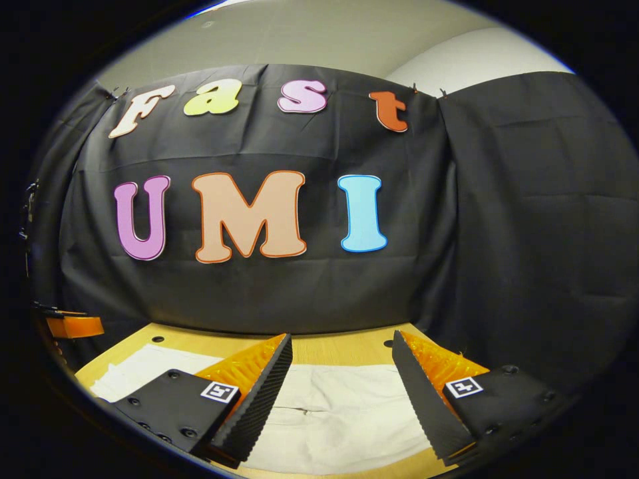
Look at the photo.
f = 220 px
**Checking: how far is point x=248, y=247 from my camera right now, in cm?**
60.5 cm.

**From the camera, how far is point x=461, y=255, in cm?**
75.1 cm.

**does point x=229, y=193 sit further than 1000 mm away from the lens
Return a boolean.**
False

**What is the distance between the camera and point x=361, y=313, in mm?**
694 mm.

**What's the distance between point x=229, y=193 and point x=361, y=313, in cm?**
62.4 cm.

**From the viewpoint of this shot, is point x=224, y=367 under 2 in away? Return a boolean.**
False

